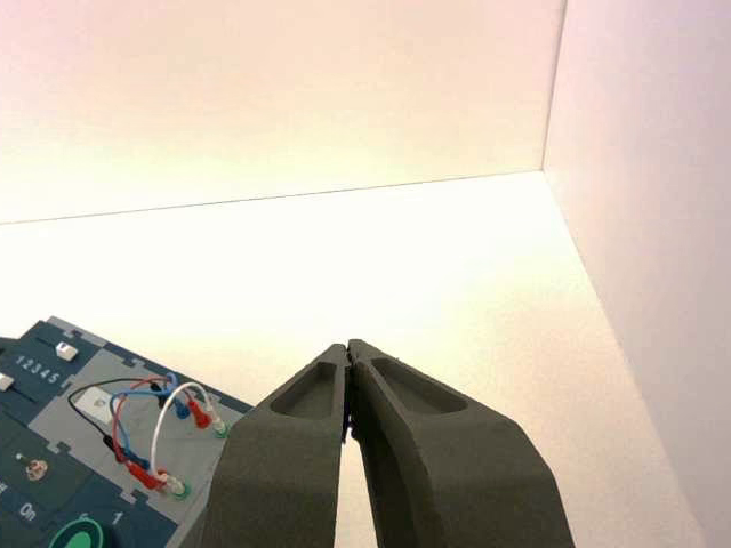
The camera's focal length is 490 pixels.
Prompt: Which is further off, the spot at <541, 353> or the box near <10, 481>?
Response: The spot at <541, 353> is further.

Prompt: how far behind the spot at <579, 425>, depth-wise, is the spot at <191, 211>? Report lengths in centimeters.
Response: The spot at <191, 211> is farther by 31.7 cm.

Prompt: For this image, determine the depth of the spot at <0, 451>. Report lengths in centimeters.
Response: 40.8 cm or so.

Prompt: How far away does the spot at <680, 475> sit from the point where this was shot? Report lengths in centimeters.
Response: Close to 43.2 cm.

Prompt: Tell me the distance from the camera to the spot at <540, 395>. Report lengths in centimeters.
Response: 50.1 cm.

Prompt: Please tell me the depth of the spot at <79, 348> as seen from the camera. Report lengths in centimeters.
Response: Looks like 48.6 cm.

